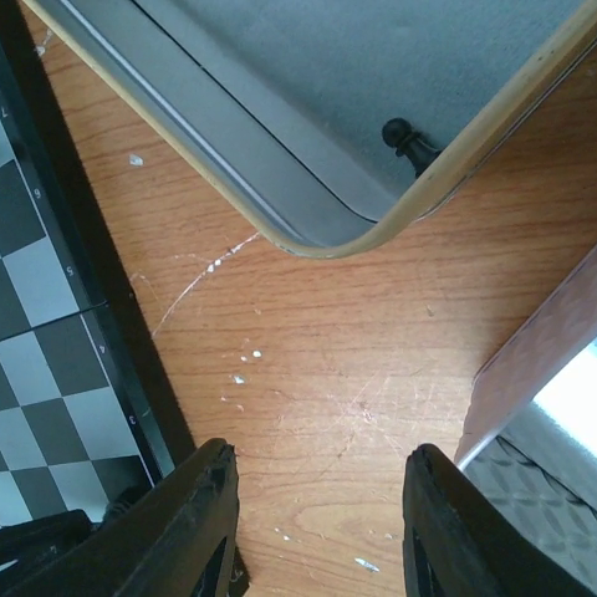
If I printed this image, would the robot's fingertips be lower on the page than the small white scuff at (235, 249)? Yes
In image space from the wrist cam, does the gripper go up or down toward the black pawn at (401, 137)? Up
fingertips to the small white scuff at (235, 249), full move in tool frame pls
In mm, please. Left 33 millimetres, then up 7 millimetres, then forward 93 millimetres
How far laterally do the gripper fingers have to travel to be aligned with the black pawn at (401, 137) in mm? Right 19 millimetres
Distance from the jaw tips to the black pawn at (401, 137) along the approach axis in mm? 64 millimetres
